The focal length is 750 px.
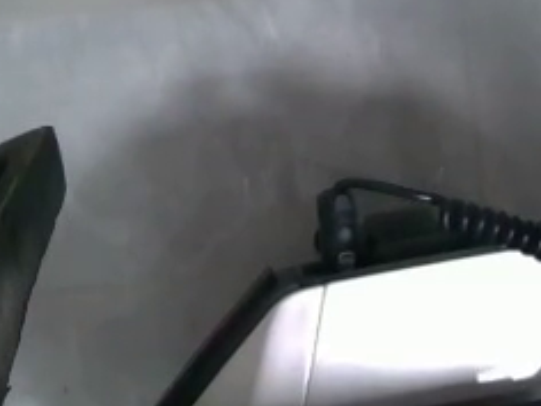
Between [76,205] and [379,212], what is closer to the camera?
[379,212]

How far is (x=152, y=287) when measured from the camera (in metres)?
0.67

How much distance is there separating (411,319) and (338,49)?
0.942 feet

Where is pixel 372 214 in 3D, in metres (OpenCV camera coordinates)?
(0.066, 0.007, 0.480)

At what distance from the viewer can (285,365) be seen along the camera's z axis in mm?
451

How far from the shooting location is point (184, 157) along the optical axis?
2.146ft

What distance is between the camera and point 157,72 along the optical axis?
2.107 ft

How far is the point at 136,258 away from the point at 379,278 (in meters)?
0.29

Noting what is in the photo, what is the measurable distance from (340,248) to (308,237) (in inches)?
8.03

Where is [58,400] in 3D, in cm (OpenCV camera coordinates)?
(-19.0, 17.7, 68.0)

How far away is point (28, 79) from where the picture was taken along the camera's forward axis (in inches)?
25.01

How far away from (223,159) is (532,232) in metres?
0.30

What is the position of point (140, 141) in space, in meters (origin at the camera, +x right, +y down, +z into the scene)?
(-0.111, -0.053, 0.650)

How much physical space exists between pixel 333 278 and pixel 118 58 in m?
0.30

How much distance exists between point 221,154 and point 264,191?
1.98 inches

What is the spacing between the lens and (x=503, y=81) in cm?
66.3

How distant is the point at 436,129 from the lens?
0.67 metres

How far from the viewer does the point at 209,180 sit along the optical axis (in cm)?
65.9

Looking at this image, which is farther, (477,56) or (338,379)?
(477,56)

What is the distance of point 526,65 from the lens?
2.175ft

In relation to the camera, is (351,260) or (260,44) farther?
(260,44)
